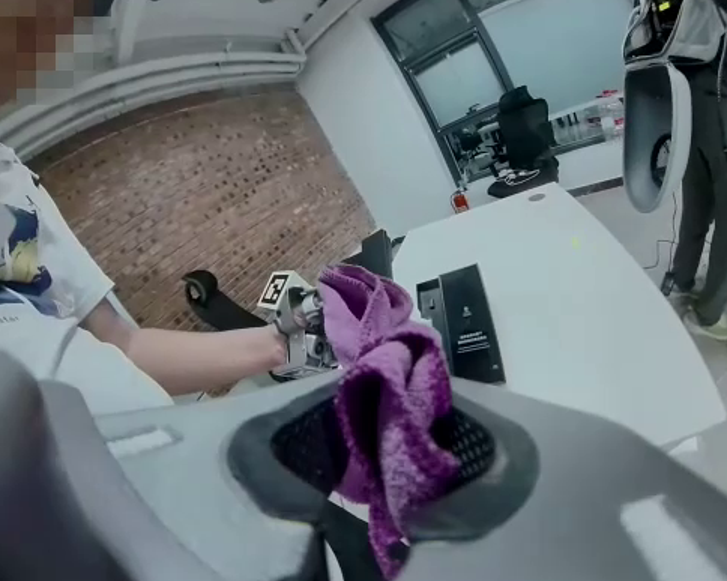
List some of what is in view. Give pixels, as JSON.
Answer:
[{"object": "cloth", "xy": [389, 394]}]

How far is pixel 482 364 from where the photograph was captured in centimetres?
26.7

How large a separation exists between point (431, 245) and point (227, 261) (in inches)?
59.58

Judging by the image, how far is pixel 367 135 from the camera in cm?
211.3

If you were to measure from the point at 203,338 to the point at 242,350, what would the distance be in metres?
0.07

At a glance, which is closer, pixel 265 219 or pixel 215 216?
pixel 215 216

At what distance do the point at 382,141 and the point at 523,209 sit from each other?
206.3 centimetres

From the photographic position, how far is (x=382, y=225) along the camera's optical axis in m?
2.79

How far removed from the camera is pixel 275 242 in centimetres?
187.9

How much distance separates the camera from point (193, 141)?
1.35m

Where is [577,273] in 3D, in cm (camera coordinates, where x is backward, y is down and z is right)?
(-29.5, -1.9, 36.9)

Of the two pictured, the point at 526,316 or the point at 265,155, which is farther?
the point at 265,155

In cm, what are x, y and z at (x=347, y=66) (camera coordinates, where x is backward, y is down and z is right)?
(-168.2, -225.2, -22.8)

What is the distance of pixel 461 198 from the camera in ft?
6.38

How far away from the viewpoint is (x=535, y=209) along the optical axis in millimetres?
504

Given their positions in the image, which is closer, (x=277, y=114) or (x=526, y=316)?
(x=526, y=316)

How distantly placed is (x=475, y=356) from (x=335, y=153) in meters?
2.80

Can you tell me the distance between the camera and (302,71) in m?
1.89
